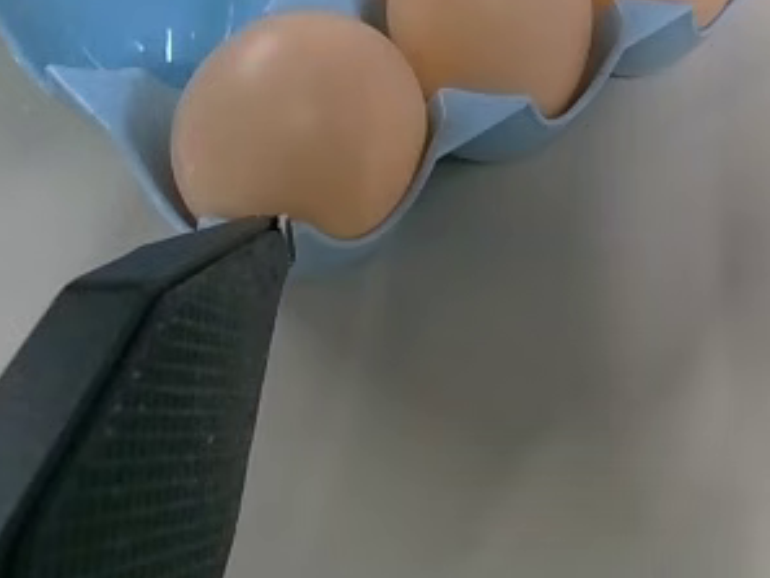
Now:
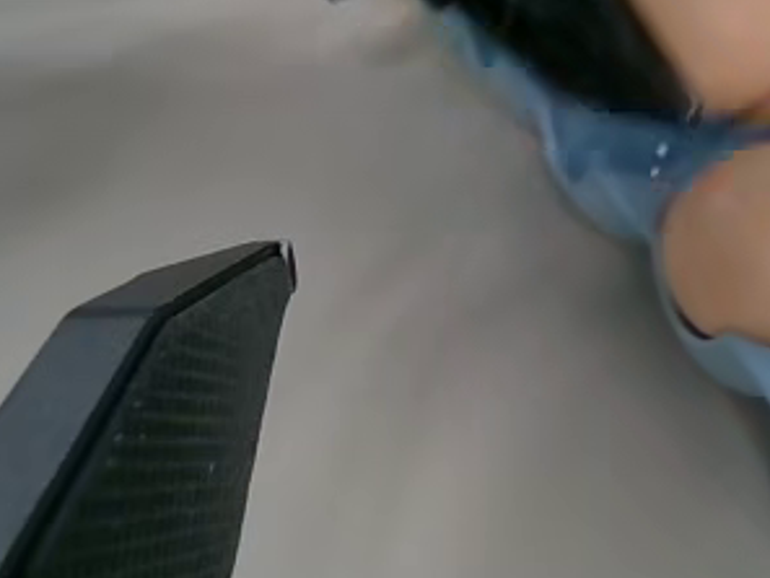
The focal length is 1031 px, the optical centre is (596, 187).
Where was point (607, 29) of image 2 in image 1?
moved
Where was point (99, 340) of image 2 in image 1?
on the gripper
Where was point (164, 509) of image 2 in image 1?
on the gripper
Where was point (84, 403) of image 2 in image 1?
on the gripper
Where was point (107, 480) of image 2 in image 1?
on the gripper
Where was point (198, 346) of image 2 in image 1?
on the gripper
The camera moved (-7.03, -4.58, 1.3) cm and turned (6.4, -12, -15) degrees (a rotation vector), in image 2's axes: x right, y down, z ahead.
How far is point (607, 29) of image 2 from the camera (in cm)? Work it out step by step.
In image 1: it moved, so can't triangulate
Depth by eye ≈ 19.5 cm
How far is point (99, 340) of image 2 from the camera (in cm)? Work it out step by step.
In image 1: it moves with the camera, so can't triangulate
Depth by eye ≈ 7.2 cm
